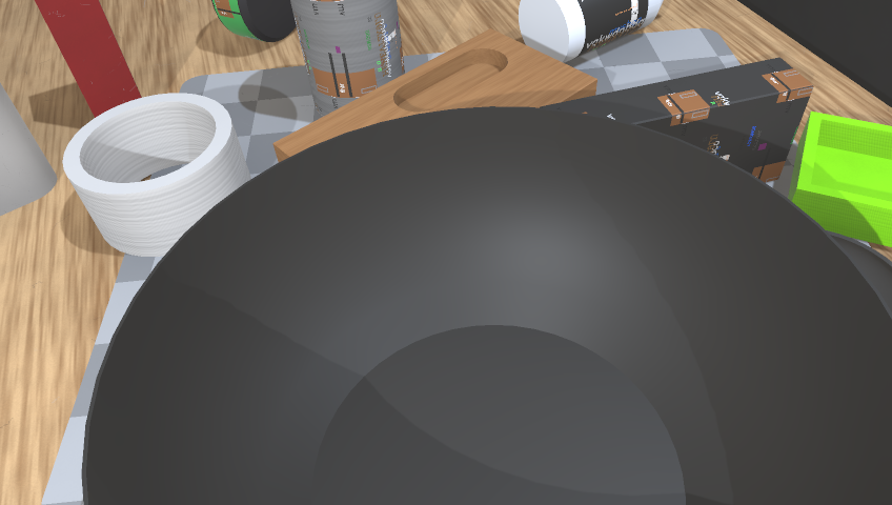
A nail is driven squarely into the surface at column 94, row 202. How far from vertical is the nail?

Approximately 89 degrees.

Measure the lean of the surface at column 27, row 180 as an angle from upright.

Approximately 0 degrees.

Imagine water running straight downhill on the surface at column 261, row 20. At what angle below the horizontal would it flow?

Approximately 90 degrees.

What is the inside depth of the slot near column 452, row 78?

Approximately 11 millimeters.

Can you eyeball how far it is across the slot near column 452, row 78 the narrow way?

Approximately 34 millimeters.

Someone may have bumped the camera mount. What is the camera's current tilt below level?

Approximately 46 degrees.

